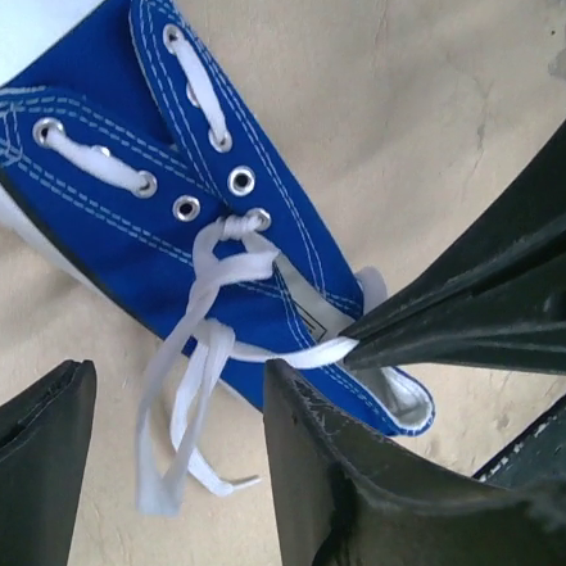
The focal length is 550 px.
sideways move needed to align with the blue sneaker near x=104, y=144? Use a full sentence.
Measured sideways from the fingers, the position of the blue sneaker near x=104, y=144 is 24 millimetres to the left.

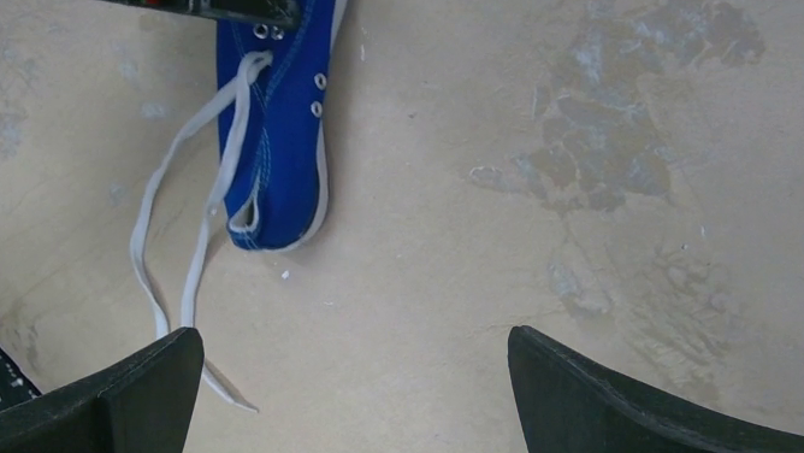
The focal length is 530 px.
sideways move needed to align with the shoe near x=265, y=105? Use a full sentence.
Measured sideways from the fingers, the position of the shoe near x=265, y=105 is 55 millimetres to the left.

